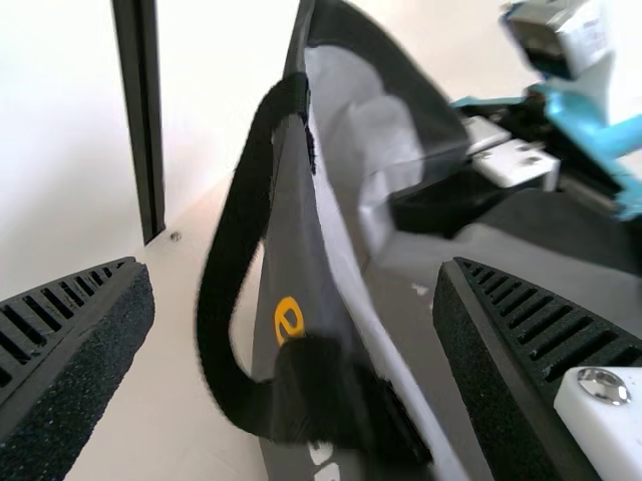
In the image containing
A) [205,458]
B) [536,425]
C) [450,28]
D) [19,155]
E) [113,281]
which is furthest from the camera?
[450,28]

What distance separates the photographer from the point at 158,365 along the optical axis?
0.419m

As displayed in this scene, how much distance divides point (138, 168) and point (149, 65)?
0.366 ft

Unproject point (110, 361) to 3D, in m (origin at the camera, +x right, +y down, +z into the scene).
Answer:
(-0.049, 0.030, 0.091)

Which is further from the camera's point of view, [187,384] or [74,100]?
[187,384]

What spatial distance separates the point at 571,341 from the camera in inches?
3.03

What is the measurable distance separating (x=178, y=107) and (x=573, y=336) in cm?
42.0

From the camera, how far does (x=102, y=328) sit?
0.284 feet

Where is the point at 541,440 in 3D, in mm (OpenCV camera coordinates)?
(35, 33, 62)

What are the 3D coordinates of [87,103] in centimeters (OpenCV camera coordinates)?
(-18.6, -10.4, 31.0)

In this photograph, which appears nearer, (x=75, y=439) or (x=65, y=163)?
(x=75, y=439)

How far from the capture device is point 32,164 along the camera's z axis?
295mm

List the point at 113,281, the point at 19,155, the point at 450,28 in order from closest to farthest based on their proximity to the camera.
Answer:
the point at 113,281, the point at 19,155, the point at 450,28

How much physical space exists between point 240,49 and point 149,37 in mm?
152

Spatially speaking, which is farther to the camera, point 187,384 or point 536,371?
point 187,384

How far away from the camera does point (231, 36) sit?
42.8 cm

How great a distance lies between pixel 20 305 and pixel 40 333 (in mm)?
10

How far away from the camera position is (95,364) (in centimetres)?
8.4

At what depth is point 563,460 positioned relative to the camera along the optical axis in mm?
59

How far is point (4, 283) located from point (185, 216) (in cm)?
23.9

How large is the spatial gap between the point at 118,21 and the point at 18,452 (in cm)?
32.1

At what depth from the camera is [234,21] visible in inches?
16.49

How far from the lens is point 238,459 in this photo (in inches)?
15.19
